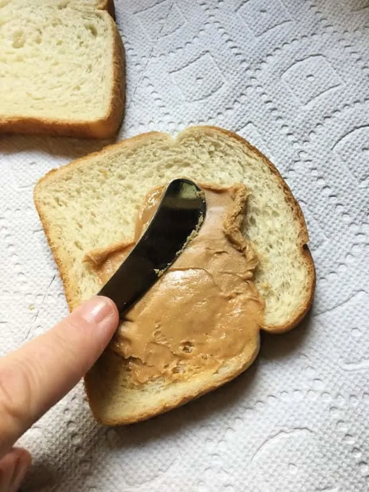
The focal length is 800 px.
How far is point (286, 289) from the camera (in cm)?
32.7
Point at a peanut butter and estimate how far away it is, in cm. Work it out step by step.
Position in the image: (192, 295)
Opposite edges: (150, 380), (240, 184)
Size in pixels = sqrt((240 - 150)^2 + (380 - 184)^2) = 216 px
True size ≈ 8.4 cm
Distance = focal length * true size / size in pixels = 800 * 8.4 / 216 = 31.1 cm
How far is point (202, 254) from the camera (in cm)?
31.9
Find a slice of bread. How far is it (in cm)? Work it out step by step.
Position in the image: (110, 218)
Opposite edges: (157, 412), (184, 131)
Size in pixels = sqrt((184 - 157)^2 + (412 - 131)^2) = 282 px
True size ≈ 12.0 cm
Distance = focal length * true size / size in pixels = 800 * 12.0 / 282 = 34.0 cm
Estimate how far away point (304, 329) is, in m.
0.326
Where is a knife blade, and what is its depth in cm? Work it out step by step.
Position in the image: (158, 243)
Opposite edges: (116, 305), (198, 186)
Size in pixels = sqrt((198 - 116)^2 + (305 - 186)^2) = 145 px
True size ≈ 5.7 cm
Distance = focal length * true size / size in pixels = 800 * 5.7 / 145 = 31.4 cm
